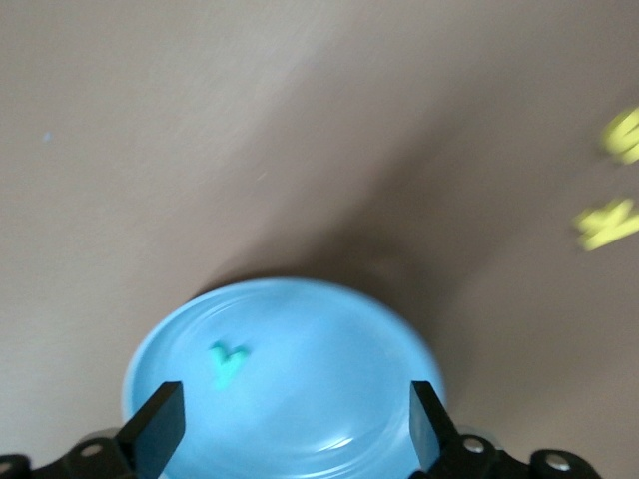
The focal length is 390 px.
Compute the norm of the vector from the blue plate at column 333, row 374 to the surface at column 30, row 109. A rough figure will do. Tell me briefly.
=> 232 mm or so.
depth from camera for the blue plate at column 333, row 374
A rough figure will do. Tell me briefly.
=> Depth: 255 mm.
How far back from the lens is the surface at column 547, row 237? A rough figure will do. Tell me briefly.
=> Roughly 230 mm from the viewpoint.
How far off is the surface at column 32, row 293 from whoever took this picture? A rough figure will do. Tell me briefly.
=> Close to 241 mm.
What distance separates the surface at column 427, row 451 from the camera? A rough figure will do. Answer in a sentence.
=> It's roughly 123 mm from the lens.
